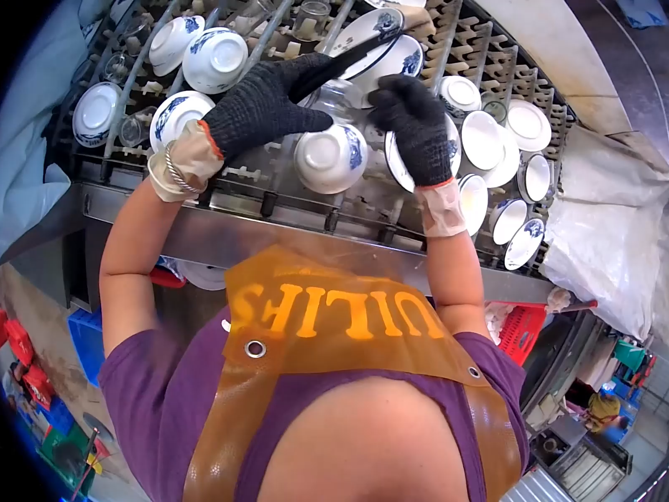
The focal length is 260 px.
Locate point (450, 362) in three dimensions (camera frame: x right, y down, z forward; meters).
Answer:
(0.097, 0.097, 0.190)

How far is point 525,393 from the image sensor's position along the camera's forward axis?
141.8 cm

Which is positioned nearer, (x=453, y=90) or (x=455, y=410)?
(x=455, y=410)

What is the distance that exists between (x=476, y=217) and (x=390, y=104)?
11.99 inches

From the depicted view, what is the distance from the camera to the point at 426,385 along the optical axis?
154 millimetres

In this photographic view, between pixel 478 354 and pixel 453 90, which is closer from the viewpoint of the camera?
pixel 478 354

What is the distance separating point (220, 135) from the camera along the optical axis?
0.182m

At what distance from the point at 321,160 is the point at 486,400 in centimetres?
33.6

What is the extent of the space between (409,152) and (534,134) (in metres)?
0.449

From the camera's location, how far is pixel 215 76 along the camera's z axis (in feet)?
0.901

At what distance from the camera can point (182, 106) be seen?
25.6 cm

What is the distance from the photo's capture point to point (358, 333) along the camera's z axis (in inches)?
7.83

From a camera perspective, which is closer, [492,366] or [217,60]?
[492,366]

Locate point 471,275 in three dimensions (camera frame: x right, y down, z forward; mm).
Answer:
(184, 33, 310)

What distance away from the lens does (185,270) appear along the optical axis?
0.880m

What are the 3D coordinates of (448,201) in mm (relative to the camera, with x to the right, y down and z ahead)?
(127, -56, 264)

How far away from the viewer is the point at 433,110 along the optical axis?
8.68 inches

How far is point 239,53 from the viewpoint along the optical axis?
27.0 centimetres

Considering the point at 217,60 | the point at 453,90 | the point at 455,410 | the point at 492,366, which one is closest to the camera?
the point at 455,410

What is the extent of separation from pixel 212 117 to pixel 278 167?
163 mm

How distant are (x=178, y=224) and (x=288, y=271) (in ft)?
0.721

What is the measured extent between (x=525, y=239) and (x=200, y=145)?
67.4 cm

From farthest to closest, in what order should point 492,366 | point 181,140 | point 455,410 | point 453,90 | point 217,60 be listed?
1. point 453,90
2. point 217,60
3. point 492,366
4. point 181,140
5. point 455,410
